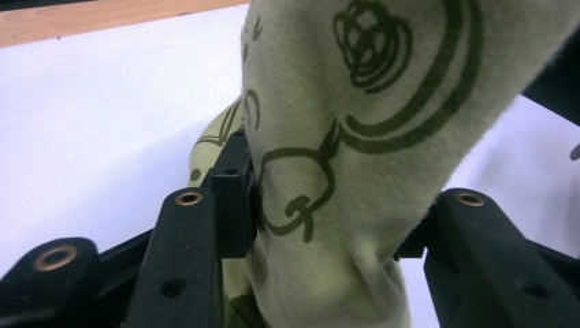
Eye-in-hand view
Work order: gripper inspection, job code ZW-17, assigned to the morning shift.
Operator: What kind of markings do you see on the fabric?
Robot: It has dark green, cartoon-like line drawings, including curved outlines and a scribbled swirl.
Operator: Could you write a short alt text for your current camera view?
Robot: A black gripper holds up a soft olive-green printed cloth above a white surface.
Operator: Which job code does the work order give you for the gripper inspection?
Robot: The job code for the gripper inspection is ZW-17.
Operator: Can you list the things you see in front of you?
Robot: I see a green cloth, black gripper parts, a white surface and a brown strip along its far edge.
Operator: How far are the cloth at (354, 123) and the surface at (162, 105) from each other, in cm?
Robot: 21.1
